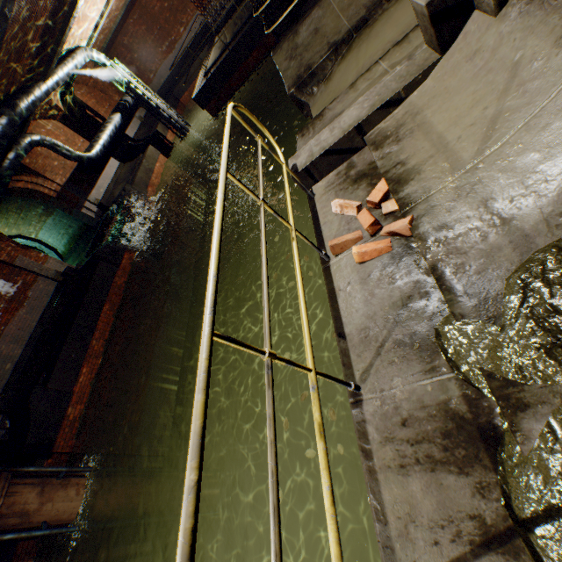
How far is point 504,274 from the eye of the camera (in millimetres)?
1587

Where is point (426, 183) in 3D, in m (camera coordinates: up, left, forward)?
(0.77, -1.14, 2.21)

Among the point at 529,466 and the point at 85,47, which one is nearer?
the point at 529,466

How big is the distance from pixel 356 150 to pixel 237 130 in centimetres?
1368

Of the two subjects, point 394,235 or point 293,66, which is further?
point 293,66

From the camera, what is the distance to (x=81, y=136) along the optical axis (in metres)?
16.2

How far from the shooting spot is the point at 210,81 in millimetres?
12914

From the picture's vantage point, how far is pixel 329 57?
5168 mm

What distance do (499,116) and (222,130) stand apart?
25962 mm

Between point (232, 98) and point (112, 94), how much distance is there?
1178 centimetres

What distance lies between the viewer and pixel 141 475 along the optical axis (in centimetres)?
768

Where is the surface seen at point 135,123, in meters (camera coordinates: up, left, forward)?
(11.46, 10.57, 20.44)

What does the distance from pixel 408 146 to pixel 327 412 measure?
723 cm

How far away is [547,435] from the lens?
1.22 metres

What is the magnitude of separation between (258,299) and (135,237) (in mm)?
6745

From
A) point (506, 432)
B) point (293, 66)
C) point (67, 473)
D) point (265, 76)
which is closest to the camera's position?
point (506, 432)

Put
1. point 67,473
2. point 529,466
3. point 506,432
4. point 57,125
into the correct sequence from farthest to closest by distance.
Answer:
point 57,125, point 67,473, point 506,432, point 529,466

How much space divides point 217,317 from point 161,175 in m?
9.60

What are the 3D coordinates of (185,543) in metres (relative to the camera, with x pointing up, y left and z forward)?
(-0.73, 0.27, 0.78)

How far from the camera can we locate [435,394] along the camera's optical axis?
167 centimetres

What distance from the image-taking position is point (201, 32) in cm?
2080

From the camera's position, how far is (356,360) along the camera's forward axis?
2105 mm

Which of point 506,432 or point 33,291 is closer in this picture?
point 506,432
